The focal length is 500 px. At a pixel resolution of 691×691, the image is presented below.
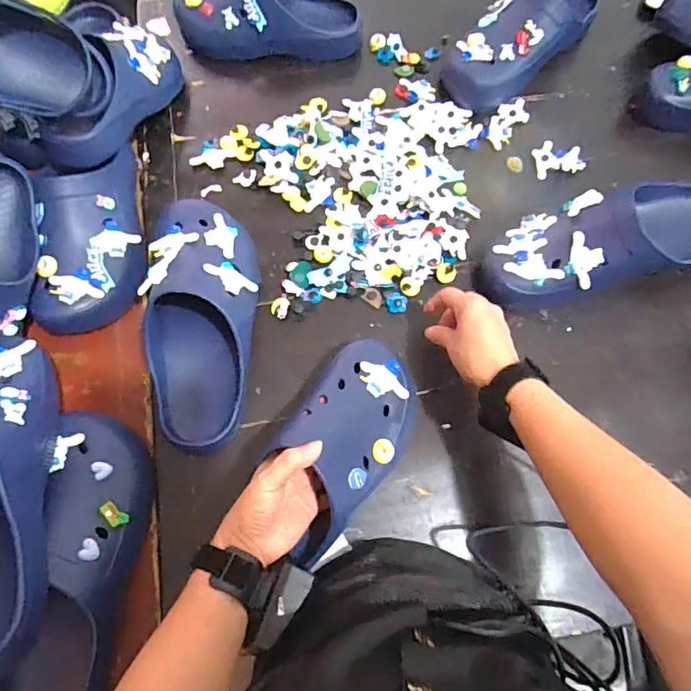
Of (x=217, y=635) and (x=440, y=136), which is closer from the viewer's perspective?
(x=217, y=635)

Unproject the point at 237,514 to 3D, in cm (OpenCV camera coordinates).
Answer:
(-9.7, 15.1, 44.6)

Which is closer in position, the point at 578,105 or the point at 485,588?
the point at 485,588

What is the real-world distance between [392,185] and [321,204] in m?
0.099

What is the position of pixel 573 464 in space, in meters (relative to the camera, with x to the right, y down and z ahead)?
(0.177, 0.092, 0.386)

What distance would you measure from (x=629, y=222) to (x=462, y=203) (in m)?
0.196

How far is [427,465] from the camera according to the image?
56.6 cm

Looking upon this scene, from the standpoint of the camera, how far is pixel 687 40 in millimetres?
714

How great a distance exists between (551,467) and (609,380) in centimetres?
24.4

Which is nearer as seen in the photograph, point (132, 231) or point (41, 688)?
point (41, 688)

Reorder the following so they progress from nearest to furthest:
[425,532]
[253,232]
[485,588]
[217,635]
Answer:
[217,635], [485,588], [425,532], [253,232]

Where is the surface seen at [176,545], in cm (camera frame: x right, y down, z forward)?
(-18.3, 21.7, 53.9)

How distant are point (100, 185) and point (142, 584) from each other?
47.1 cm

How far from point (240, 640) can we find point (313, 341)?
32.6cm

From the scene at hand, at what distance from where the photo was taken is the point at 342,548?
0.534m

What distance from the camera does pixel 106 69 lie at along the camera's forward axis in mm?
590

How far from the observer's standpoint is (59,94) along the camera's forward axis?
576 millimetres

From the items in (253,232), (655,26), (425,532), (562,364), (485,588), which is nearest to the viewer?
(485,588)

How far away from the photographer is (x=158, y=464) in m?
0.562

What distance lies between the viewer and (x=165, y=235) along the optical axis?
0.586 metres

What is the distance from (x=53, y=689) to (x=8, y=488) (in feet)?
0.686

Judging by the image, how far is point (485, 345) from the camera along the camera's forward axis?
46.8 cm

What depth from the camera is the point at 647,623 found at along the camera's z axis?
0.324 meters
